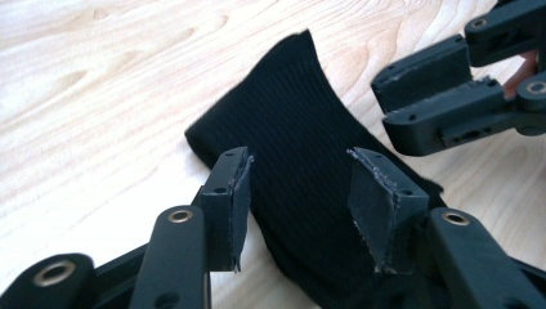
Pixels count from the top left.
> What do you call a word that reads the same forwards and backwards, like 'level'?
A word like that is called a palindrome.
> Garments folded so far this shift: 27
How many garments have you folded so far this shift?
I have folded 27 garments so far this shift.
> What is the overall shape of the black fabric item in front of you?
It is a long strip with a fairly straight far end and pointed corners.
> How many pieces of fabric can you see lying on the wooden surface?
Just one
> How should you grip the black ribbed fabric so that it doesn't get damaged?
Pinch gently, without snagging it
> Estimate the distance from the camera to the spot at 268,35. In millimeters, please.
223 mm
